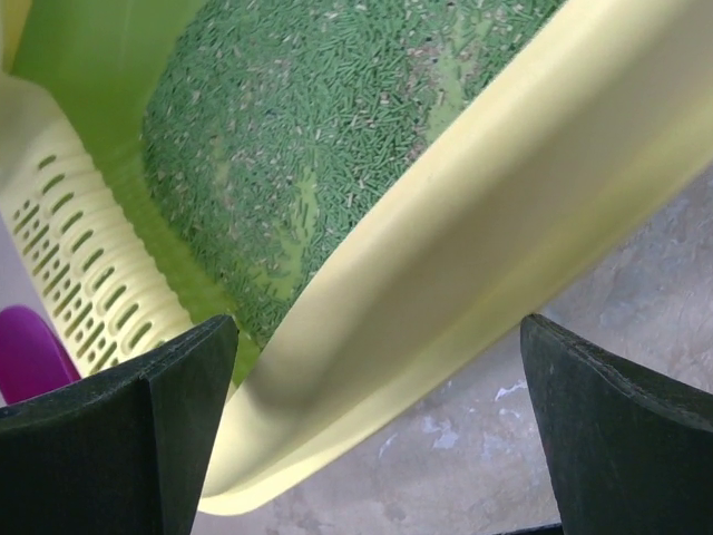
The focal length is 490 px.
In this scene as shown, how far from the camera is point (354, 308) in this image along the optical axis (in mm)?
116

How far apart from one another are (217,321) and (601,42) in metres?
0.11

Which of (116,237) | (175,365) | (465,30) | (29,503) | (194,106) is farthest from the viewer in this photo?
(194,106)

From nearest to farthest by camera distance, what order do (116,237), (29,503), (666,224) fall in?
1. (29,503)
2. (666,224)
3. (116,237)

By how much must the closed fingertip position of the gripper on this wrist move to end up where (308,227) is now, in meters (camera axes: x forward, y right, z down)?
(0.131, -0.034, -0.040)

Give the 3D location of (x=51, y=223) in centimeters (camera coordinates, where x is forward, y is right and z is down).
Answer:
(24.9, -15.2, -2.2)

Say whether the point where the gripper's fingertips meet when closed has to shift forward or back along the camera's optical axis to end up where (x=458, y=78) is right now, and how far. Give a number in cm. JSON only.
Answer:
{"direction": "forward", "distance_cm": 7.4}

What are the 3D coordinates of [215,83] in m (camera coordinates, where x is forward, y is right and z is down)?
(0.301, -0.086, -0.112)

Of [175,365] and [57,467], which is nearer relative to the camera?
[57,467]

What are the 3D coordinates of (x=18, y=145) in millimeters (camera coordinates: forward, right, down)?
(259, -175, -63)

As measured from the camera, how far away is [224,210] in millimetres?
312

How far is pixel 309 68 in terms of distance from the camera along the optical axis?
26.4cm

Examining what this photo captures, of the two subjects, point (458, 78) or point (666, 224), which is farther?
point (458, 78)

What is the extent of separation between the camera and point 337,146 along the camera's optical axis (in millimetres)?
262

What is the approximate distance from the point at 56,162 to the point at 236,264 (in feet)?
0.36

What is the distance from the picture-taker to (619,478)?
8.5cm

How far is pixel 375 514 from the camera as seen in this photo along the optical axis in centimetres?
28.7

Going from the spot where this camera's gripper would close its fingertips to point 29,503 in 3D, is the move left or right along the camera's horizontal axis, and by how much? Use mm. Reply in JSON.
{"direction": "left", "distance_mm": 50}

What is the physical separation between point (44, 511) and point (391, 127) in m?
0.21

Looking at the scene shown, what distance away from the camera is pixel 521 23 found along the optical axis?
0.21m

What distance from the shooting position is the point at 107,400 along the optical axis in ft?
0.28

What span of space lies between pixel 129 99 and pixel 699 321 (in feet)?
1.13

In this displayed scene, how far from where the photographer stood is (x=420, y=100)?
23.5 centimetres

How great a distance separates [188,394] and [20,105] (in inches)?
8.98

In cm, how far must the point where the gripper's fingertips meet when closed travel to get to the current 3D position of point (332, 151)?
14.1

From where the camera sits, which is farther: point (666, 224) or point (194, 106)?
point (194, 106)

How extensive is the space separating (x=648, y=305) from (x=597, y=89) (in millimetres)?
143
